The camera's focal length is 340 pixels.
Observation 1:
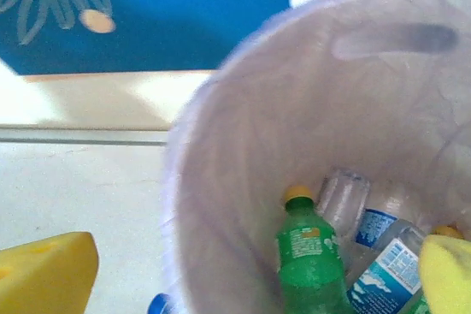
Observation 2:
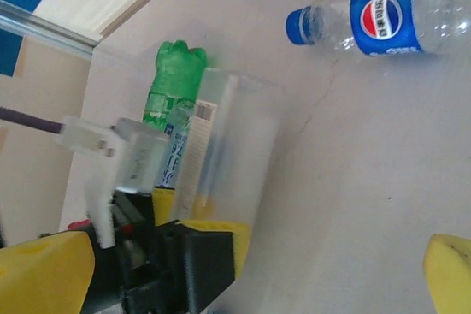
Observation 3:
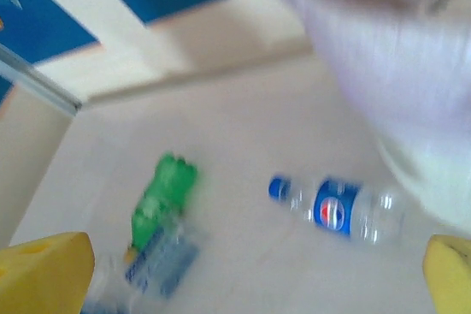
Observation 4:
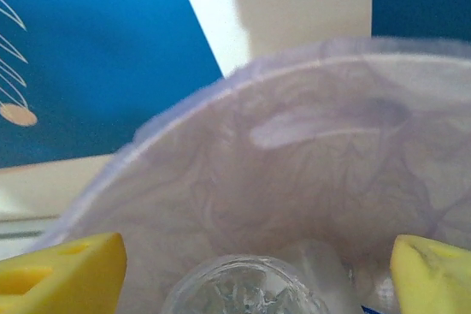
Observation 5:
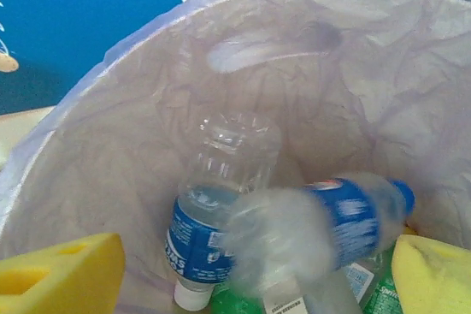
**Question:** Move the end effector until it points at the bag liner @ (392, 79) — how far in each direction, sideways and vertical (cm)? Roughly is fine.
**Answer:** 9 centimetres right, 1 centimetre up.

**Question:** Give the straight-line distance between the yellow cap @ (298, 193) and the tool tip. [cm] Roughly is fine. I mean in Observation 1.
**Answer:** 28 centimetres.

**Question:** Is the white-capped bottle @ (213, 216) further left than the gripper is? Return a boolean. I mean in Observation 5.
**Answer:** True

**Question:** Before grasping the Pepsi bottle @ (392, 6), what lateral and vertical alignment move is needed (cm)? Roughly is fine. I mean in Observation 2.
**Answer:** 8 centimetres right, 5 centimetres up.

